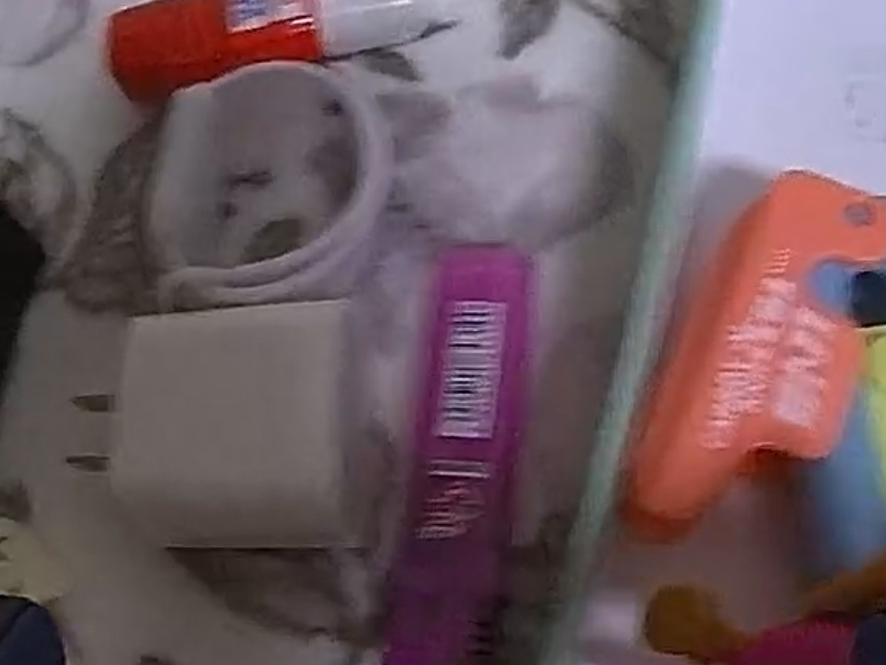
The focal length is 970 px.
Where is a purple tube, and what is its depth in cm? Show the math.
Pixel: (463, 455)
Opposite edges: (408, 452), (520, 469)
Apparent span = sqrt((520 - 408)^2 + (469 - 452)^2) = 113 px
Real span: about 2.0 cm
Depth = focal length * real span / apparent span = 970 * 2.0 / 113 = 17.2 cm
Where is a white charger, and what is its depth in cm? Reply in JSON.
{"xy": [234, 430], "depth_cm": 15.9}
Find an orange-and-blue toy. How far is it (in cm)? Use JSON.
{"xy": [828, 358], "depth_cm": 15.2}
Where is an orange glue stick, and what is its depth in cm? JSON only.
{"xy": [264, 30], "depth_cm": 20.7}
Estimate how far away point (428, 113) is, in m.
0.21
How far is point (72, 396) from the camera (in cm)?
19.5
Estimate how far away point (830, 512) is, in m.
0.15
